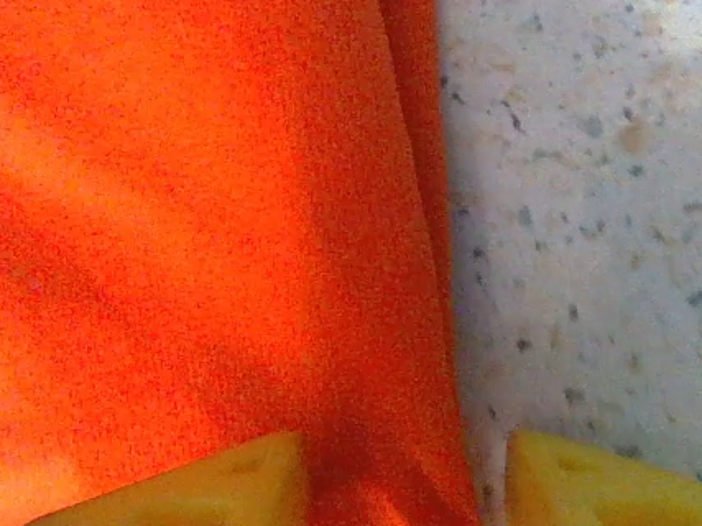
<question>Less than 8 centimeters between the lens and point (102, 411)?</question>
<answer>No</answer>
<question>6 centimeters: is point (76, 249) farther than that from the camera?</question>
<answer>Yes</answer>
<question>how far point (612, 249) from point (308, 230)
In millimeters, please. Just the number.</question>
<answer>43</answer>
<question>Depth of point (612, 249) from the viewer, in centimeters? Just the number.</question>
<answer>8.8</answer>
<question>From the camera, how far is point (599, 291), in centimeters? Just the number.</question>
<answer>9.0</answer>
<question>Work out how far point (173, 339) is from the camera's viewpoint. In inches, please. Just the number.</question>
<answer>4.0</answer>
